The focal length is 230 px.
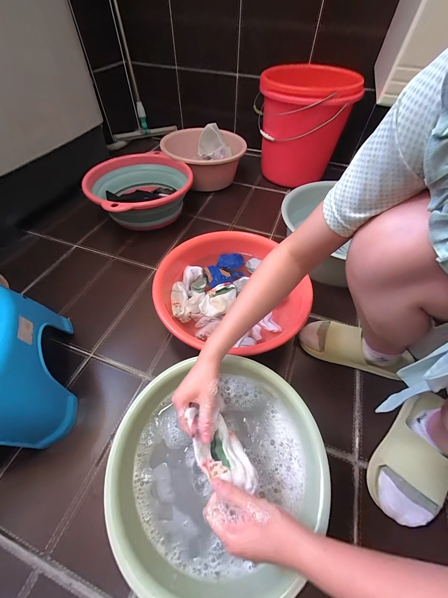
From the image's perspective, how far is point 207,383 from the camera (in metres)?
0.340

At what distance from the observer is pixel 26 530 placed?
45.1cm

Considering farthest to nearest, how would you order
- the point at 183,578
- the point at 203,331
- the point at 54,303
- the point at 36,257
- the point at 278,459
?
the point at 36,257, the point at 54,303, the point at 203,331, the point at 278,459, the point at 183,578

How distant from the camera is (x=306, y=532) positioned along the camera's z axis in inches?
9.49

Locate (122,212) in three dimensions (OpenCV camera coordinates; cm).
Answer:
(-31.1, -26.4, 71.6)

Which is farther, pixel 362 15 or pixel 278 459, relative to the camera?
pixel 362 15

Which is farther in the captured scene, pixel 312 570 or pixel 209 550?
pixel 209 550

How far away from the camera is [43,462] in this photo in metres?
0.527

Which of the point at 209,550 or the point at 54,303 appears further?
the point at 54,303

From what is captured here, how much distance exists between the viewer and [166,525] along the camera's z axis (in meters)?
0.334

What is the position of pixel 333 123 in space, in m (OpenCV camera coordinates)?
(0.387, -0.621, 0.828)

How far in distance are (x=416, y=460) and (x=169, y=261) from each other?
63.5 centimetres

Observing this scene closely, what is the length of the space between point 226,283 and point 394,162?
42.4cm

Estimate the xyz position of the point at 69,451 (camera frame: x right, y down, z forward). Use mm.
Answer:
(-372, 366, 564)

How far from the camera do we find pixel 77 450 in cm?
57.2

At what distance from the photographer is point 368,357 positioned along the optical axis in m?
0.503

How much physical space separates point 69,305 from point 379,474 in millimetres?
799

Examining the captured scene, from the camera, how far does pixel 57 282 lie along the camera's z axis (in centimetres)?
68.7

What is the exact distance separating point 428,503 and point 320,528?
0.777 feet

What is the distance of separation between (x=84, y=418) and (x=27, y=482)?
5.83 inches

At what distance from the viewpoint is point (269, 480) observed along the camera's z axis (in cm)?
36.6

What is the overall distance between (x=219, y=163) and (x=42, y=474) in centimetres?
103.7

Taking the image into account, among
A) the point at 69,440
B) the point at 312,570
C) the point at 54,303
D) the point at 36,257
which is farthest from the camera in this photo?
the point at 36,257
